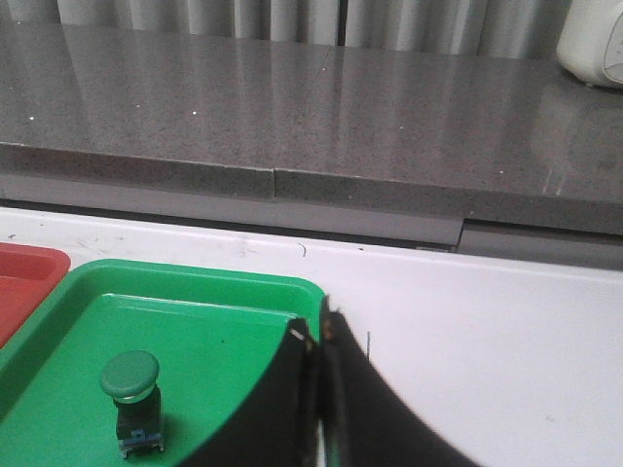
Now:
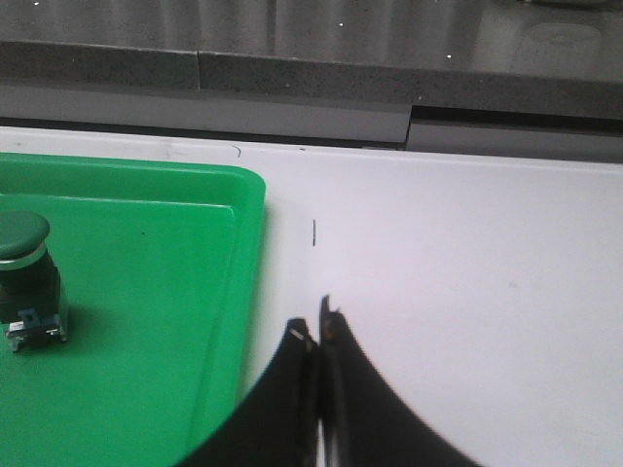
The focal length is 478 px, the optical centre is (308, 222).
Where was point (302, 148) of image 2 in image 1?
[360, 247]
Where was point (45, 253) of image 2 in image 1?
[154, 386]
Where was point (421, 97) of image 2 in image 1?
[472, 212]
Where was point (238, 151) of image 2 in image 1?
[304, 249]
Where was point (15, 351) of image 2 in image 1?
[124, 458]
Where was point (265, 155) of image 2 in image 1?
[327, 255]
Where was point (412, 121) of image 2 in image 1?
[464, 227]
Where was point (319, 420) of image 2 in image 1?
on the gripper
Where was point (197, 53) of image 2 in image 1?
[273, 170]
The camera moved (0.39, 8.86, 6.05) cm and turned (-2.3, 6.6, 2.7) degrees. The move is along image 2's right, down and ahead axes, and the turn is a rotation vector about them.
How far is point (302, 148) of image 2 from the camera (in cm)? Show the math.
Match in image 1: (360, 247)
Lens distortion: small
With the camera's turn undone = (360, 247) rotated by (2.3, -6.6, -2.7) degrees = (305, 227)
Shift in y = 227 - 148 = 79 px
Pixels from centre = 227 - 222 = 5 px
Depth = (focal length * move down - pixels from centre * move ahead) / shift = (478 * 8.86 - 5 * 6.05) / 79 = (4235.08 - 30.25) / 79 = 4204.83 / 79 = 53.2 cm
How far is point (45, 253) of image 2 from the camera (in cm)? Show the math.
Match in image 1: (154, 386)
Lens distortion: small
With the camera's turn undone = (154, 386) rotated by (2.3, -6.6, -2.7) degrees = (101, 380)
Shift in y = 380 - 253 = 127 px
Pixels from centre = 380 - 222 = 158 px
Depth = (focal length * move down - pixels from centre * move ahead) / shift = (478 * 8.86 - 158 * 6.05) / 127 = (4235.08 - 955.9) / 127 = 3279.18 / 127 = 25.8 cm
